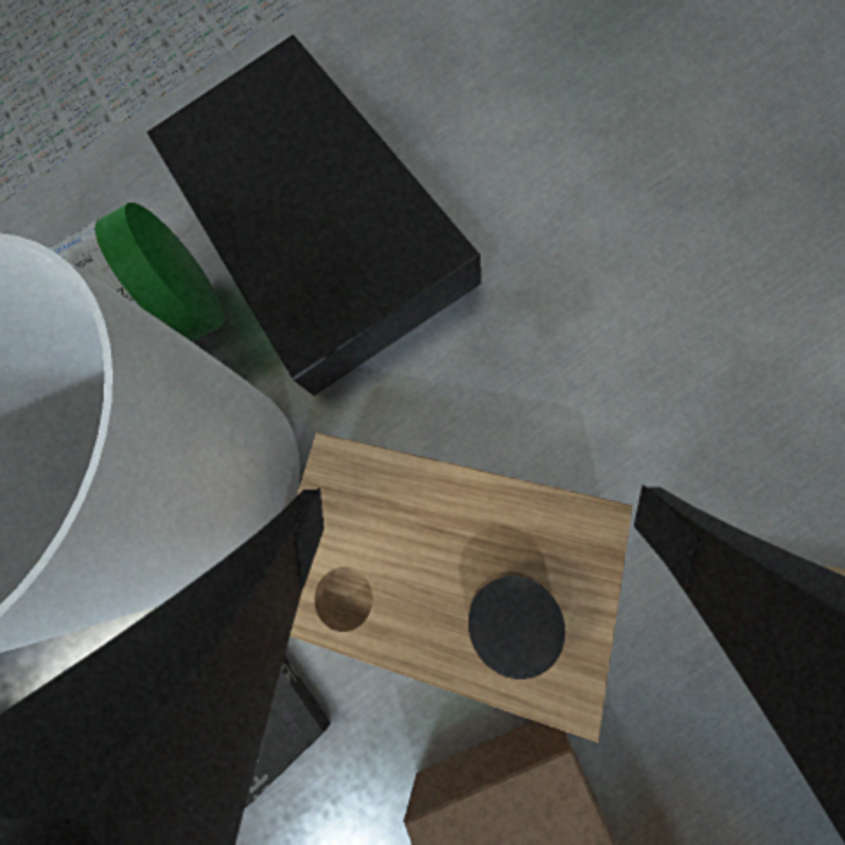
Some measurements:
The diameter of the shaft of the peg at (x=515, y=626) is 3 centimeters.
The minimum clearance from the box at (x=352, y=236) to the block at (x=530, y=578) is 3 centimeters.
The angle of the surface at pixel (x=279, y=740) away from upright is 90°.
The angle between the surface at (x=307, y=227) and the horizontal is 0°.
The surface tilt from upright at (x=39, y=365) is 2°.
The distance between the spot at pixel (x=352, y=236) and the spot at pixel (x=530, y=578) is 17 centimeters.
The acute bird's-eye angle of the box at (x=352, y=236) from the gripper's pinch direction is 58°.
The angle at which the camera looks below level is 74°.
